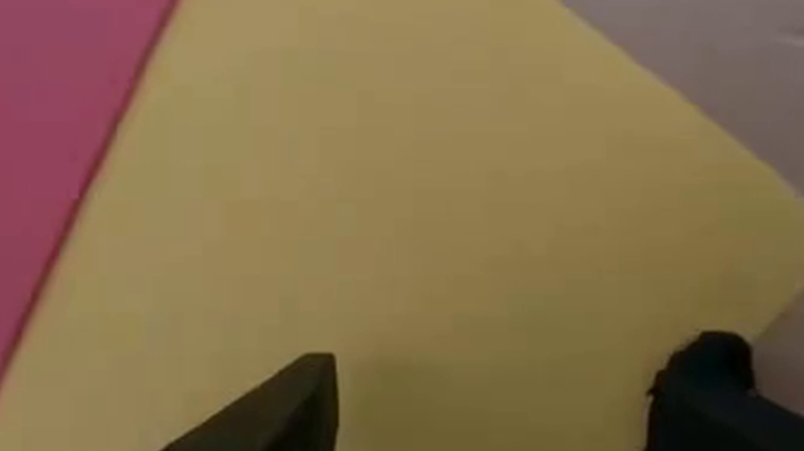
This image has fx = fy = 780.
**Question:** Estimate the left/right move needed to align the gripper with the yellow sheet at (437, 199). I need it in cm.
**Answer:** left 0.7

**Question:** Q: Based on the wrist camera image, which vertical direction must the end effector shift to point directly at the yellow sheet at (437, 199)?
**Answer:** up

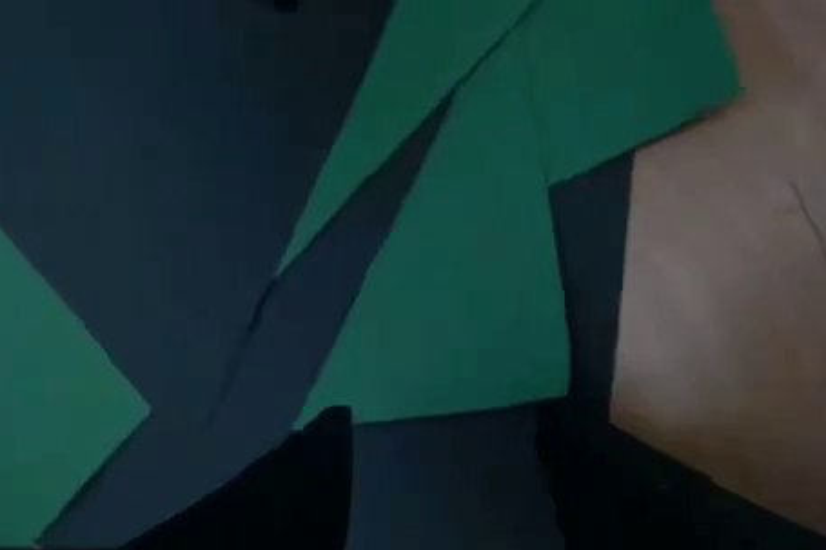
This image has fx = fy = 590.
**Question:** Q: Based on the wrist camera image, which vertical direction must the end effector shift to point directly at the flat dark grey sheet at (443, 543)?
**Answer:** down

